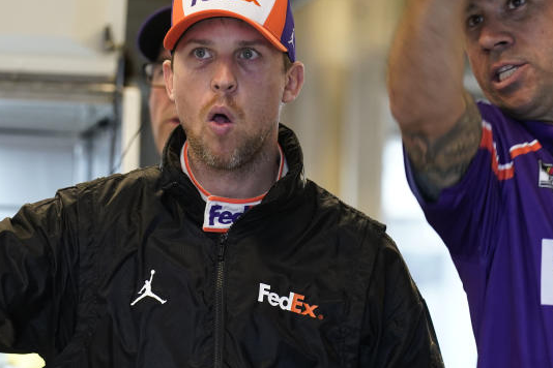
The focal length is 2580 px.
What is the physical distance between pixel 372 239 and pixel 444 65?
2.86ft

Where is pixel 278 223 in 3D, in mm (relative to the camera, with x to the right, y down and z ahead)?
(3, 80, 5151)

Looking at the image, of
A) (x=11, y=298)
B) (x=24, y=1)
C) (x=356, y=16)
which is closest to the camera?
(x=11, y=298)

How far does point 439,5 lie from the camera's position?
14.2 ft

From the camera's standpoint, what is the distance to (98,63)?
7383mm

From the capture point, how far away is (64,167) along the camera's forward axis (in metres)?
8.19

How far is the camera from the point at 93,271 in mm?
4983

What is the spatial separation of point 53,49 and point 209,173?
235 centimetres

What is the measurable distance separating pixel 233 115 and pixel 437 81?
0.75m

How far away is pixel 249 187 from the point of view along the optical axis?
5171mm

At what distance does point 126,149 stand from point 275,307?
2615 millimetres

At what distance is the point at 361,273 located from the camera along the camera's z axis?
200 inches

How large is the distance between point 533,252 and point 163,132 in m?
2.61

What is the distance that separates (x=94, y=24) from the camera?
7425 mm

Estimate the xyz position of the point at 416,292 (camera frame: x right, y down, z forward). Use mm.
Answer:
(285, 219, 5229)

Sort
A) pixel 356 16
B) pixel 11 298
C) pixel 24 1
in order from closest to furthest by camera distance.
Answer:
pixel 11 298 → pixel 24 1 → pixel 356 16

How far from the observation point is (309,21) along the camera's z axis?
21204mm

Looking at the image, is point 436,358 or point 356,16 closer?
point 436,358

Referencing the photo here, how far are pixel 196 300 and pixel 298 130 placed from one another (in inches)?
649

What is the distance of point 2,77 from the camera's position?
737 centimetres

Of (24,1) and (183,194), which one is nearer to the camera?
(183,194)

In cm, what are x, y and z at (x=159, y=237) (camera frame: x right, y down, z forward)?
(-23, 10, 507)

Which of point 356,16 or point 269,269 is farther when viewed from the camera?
point 356,16
